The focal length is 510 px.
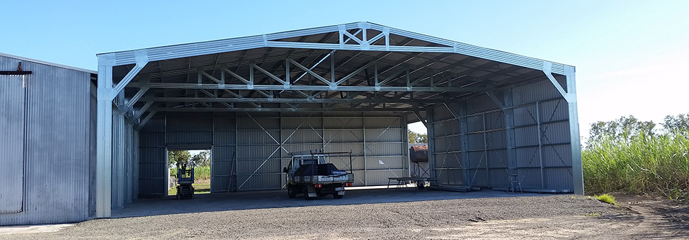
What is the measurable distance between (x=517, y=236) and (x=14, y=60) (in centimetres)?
1297

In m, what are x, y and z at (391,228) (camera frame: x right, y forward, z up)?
(1.05, 11.36, -2.40)

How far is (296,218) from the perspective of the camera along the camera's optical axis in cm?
1293

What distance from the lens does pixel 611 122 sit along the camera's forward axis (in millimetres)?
57219

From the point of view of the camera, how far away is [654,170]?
60.8ft

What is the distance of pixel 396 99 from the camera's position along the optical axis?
23.0 m

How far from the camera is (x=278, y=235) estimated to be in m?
10.6

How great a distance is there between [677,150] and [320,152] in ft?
46.9

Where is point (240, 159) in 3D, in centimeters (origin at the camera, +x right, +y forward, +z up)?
(-577, 2839, -219)

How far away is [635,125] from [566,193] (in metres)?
44.2

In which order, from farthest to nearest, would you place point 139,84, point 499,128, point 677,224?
point 499,128 > point 139,84 > point 677,224

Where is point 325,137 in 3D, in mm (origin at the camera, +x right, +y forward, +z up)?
(-1084, 29953, -1044)

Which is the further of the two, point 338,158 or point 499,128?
point 338,158

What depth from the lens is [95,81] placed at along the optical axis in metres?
14.7

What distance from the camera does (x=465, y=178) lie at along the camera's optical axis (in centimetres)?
2428

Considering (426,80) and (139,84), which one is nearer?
(139,84)

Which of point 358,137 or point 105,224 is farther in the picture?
point 358,137

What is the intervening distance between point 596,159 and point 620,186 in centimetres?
165

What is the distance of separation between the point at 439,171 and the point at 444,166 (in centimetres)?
70

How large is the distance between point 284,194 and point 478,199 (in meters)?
10.3

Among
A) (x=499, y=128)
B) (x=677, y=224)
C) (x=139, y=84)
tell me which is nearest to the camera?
(x=677, y=224)

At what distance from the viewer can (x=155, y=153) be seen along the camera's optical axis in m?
27.3

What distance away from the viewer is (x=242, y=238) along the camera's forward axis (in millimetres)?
10297
